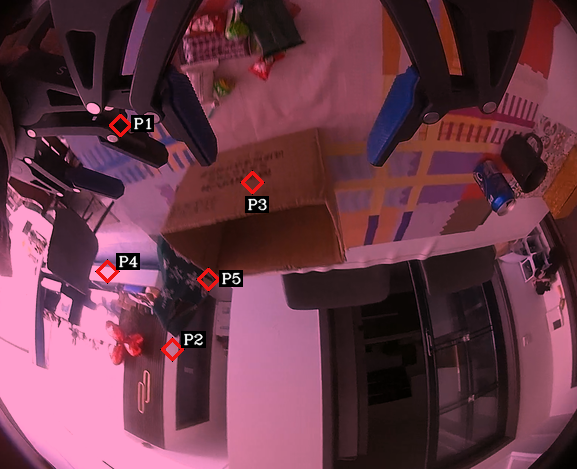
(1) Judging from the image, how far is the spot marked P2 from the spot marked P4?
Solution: 4.3 feet
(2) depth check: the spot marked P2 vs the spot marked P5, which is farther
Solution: the spot marked P2
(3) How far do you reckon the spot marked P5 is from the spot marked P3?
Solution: 1.0 feet
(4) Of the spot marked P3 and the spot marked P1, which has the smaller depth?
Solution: the spot marked P1
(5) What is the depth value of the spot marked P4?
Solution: 7.3 feet
